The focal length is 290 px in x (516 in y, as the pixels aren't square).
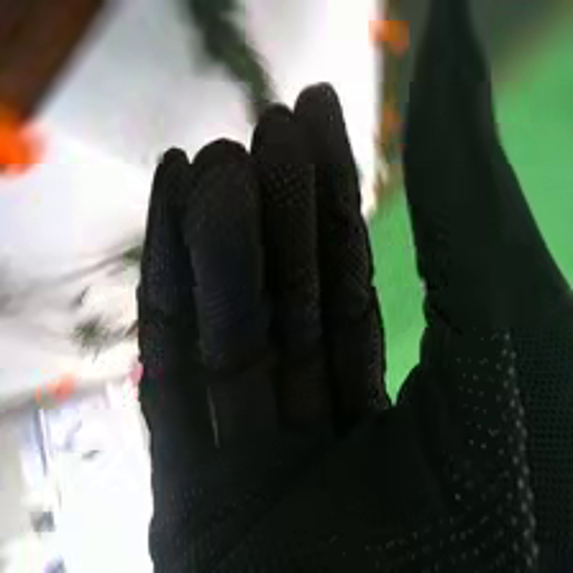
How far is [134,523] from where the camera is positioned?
2.47 metres

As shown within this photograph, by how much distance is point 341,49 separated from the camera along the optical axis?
210 mm

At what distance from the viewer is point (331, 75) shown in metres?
0.22

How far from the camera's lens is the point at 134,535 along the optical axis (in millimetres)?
2450

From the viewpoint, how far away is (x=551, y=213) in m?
1.04

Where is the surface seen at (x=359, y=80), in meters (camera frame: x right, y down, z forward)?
(0.060, -0.099, 0.249)

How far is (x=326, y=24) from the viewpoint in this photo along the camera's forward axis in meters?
0.19

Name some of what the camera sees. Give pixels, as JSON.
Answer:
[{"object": "blurred green stem", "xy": [231, 52]}]

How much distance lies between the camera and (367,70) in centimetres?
24.8

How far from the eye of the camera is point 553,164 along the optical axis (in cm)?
102.3
